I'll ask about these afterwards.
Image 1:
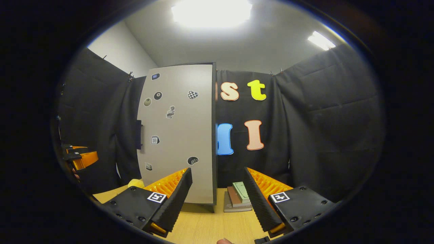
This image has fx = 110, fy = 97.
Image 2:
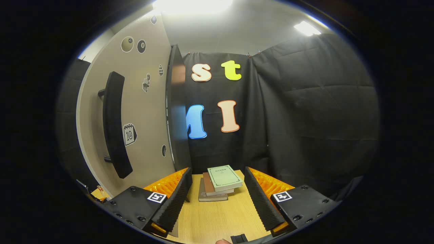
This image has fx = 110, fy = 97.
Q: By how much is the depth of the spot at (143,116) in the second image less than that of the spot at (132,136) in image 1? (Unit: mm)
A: 638 millimeters
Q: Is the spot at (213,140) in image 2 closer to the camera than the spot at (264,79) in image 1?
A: yes
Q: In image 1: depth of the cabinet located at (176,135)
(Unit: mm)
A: approximately 371 millimeters
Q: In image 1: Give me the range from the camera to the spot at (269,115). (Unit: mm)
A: approximately 993 millimeters
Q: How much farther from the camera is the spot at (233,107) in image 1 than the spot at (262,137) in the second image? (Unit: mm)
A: 185 millimeters
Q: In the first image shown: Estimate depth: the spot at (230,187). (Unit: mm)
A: approximately 634 millimeters
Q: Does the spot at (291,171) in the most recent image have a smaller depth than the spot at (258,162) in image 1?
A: yes
